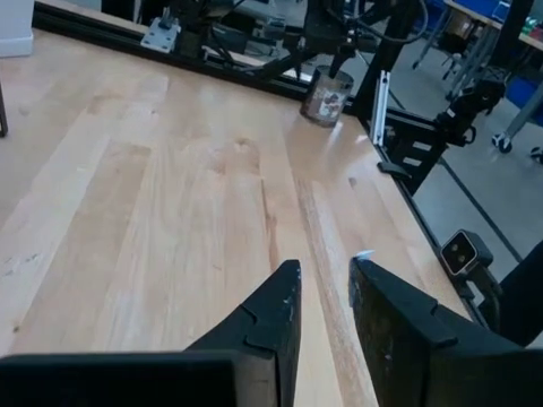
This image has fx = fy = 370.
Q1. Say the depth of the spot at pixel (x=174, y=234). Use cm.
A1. 36.6 centimetres.

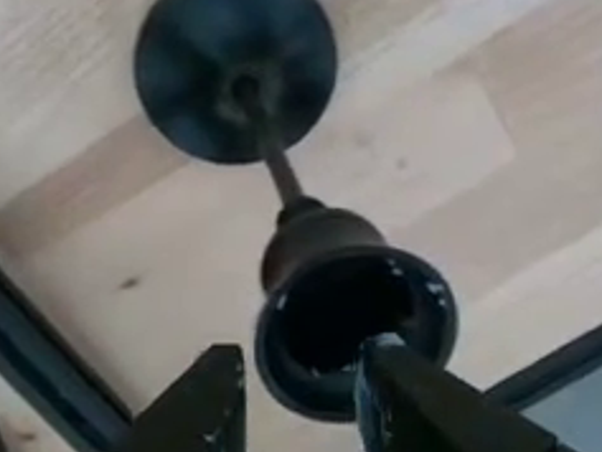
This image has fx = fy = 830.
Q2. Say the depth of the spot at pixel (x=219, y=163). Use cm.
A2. 29.7 centimetres.

